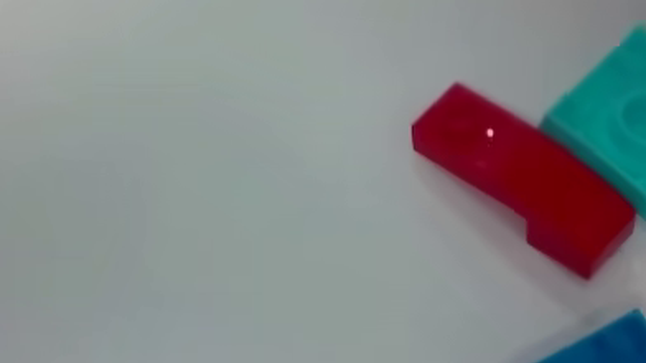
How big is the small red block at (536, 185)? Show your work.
Physical size ≈ 4.8 cm
Opposite edges: (435, 102), (614, 250)
Size in pixels = √((614 - 435)² + (250 - 102)²) = 232 px
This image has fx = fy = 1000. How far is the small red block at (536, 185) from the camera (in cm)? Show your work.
Distance = focal length · physical size / size in pixels = 1000 · 4.8 / 232 = 20.7 cm
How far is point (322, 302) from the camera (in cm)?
21.6
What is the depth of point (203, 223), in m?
0.22
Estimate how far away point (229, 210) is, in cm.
22.4
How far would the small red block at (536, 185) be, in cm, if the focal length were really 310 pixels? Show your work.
Distance = focal length · physical size / size in pixels = 310 · 4.8 / 232 = 6.4 cm
